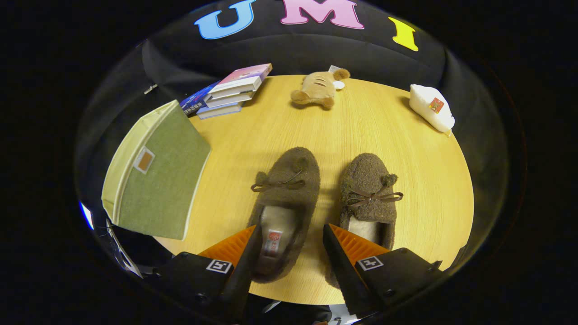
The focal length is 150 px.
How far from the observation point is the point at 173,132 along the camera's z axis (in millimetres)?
201

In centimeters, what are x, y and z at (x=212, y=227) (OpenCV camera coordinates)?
(-15.6, 13.1, 23.1)

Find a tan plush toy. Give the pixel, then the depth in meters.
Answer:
(318, 88), 0.334 meters

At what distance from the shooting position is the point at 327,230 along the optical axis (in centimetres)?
12.7

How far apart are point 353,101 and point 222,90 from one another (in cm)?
38.7

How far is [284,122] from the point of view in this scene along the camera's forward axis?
0.350m

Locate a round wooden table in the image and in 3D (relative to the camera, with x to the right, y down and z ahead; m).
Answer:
(406,149), at (0.257, -0.048, 0.265)

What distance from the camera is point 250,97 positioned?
15.00 inches

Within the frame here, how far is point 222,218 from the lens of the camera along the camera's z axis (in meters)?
0.240

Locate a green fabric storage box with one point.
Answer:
(158, 180)

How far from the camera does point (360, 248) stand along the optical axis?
88 millimetres

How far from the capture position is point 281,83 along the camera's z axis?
1.619 feet

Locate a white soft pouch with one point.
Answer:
(433,108)

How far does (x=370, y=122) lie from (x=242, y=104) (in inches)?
15.16

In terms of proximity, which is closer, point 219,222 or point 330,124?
point 219,222

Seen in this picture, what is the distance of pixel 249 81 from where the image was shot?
339 mm

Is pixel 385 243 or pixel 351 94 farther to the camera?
pixel 351 94

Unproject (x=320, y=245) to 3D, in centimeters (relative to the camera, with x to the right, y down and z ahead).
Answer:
(4.0, 13.6, 19.7)

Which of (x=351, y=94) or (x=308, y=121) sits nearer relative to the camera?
(x=308, y=121)

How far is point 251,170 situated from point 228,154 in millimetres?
90

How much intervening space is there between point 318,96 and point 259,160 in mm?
239
